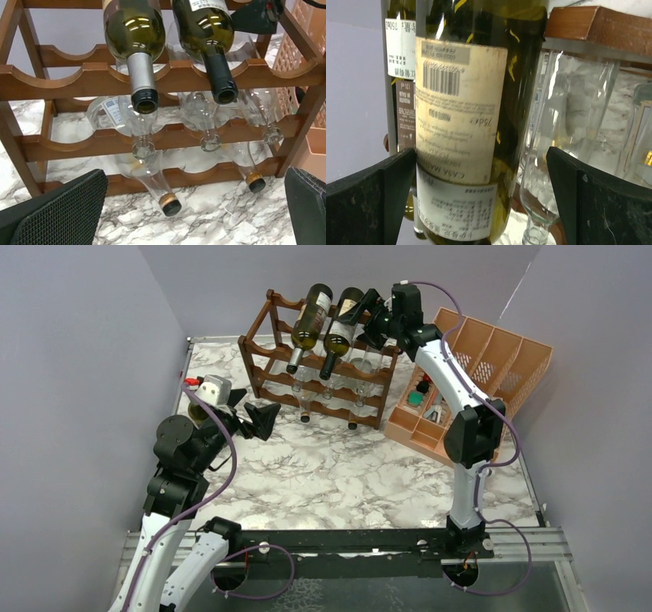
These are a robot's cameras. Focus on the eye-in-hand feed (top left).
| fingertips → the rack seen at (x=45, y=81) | 27 centimetres. |
